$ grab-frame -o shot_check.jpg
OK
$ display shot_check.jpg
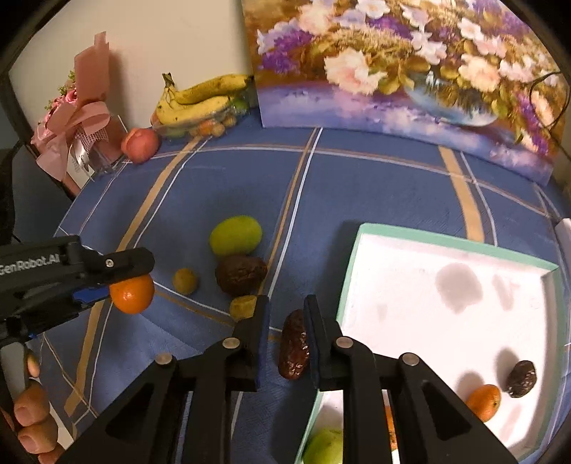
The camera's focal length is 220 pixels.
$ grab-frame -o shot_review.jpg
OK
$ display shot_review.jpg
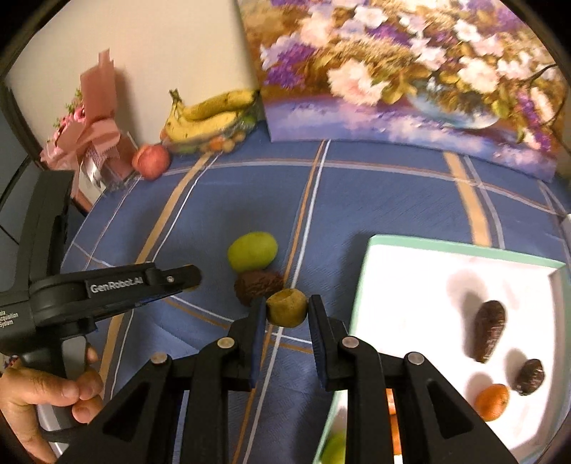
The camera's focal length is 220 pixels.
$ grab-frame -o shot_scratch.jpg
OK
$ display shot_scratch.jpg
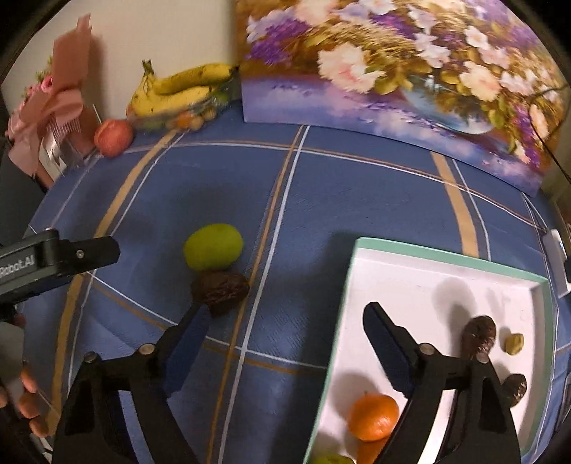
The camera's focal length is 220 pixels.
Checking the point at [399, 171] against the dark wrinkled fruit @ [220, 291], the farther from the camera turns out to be the point at [399, 171].
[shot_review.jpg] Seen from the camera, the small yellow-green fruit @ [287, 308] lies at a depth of 11.7 cm.
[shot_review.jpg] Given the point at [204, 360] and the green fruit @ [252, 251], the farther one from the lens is the green fruit @ [252, 251].
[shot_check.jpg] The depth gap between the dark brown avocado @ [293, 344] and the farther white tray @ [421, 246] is 2.9 cm.
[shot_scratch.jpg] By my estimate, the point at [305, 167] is 23.4 cm from the camera.
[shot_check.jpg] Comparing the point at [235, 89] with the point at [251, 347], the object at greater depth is the point at [235, 89].
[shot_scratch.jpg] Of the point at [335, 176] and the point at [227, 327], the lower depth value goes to the point at [227, 327].
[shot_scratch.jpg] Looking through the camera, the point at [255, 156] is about 24.9 cm away.
